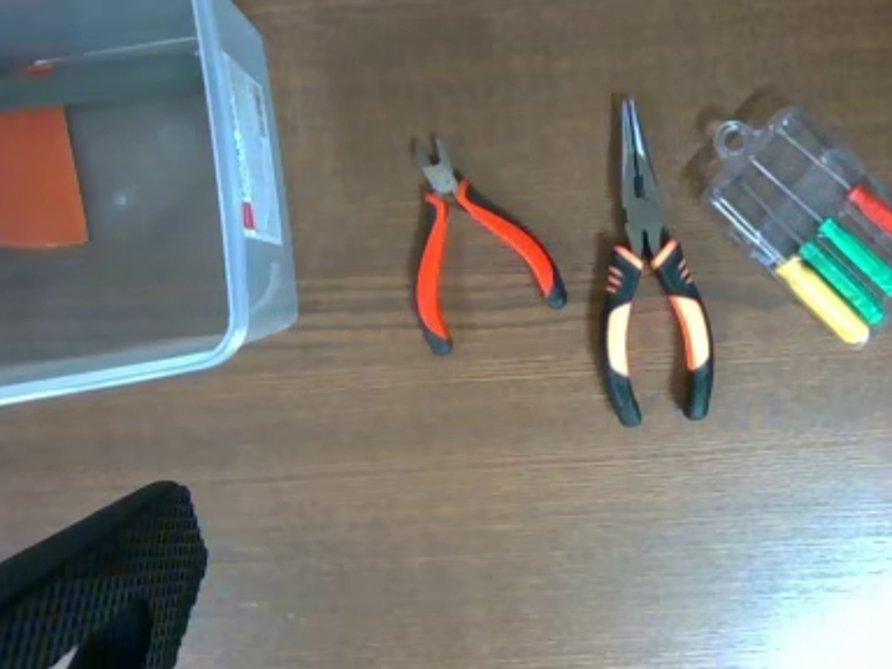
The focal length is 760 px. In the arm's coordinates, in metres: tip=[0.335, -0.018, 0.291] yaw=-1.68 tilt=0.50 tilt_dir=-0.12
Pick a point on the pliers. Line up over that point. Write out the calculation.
Pliers: pixel (451, 184)
Where the gripper would land: (557, 358)
Error right in the image: about -0.056 m
Error up in the image: about 0.090 m
Image right, in the arm's axes = (cos(yaw), sin(yaw)) = (cos(-1.68), sin(-1.68)) = (-0.109, -0.994)
Image up, in the arm's axes = (-sin(yaw), cos(yaw)) = (0.994, -0.109)
Move = error right * image right + error up * image up = -0.056 * (-0.109, -0.994) + 0.090 * (0.994, -0.109) = (0.096, 0.046) m
Goal = tip + move = (0.335, -0.018) + (0.096, 0.046) = (0.431, 0.028) m
Distance to move = sqrt(0.096^2 + 0.046^2) = 0.106 m
Lined up to begin with (within 0.02 m)? 0.106 >= 0.02, so no
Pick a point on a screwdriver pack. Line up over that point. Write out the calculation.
Screwdriver pack: pixel (823, 226)
Where the gripper would land: (557, 358)
Error right in the image: about 0.137 m
Error up in the image: about 0.070 m
Image right, in the arm's axes = (cos(yaw), sin(yaw)) = (cos(-1.68), sin(-1.68)) = (-0.109, -0.994)
Image up, in the arm's axes = (-sin(yaw), cos(yaw)) = (0.994, -0.109)
Move = error right * image right + error up * image up = 0.137 * (-0.109, -0.994) + 0.070 * (0.994, -0.109) = (0.055, -0.144) m
Goal = tip + move = (0.335, -0.018) + (0.055, -0.144) = (0.390, -0.162) m
Distance to move = sqrt(0.055^2 + (-0.144)^2) = 0.154 m
Lined up to begin with (within 0.02 m)? 0.154 >= 0.02, so no
